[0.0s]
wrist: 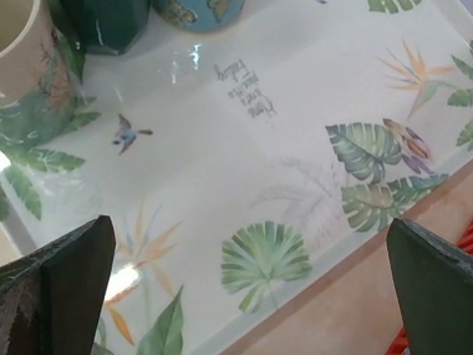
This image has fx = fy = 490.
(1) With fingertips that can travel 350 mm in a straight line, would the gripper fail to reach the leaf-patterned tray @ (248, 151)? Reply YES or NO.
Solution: NO
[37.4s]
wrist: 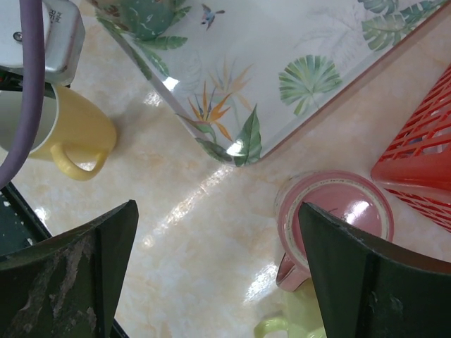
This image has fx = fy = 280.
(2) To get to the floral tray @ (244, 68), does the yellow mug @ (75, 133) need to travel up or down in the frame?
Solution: up
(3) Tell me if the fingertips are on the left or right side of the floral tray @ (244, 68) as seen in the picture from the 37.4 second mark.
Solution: left
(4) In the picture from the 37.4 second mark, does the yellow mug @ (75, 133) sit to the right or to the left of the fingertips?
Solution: left
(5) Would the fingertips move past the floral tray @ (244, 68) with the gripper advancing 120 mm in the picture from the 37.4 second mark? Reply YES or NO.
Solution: NO
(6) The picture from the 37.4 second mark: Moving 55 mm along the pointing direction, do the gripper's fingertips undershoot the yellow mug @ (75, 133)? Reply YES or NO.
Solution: YES
